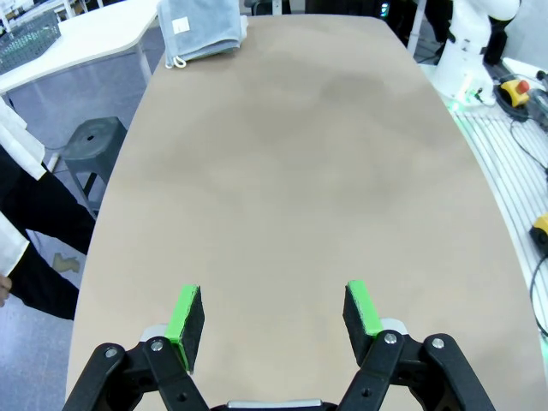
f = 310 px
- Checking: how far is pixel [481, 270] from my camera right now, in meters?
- 0.336 meters
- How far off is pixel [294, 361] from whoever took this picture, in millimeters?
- 293 millimeters
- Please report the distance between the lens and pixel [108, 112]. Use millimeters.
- 2012 millimeters
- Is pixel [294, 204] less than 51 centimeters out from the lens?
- yep
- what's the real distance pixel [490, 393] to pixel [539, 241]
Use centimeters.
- 41.6 centimeters
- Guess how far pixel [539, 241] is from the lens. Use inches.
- 18.9 inches
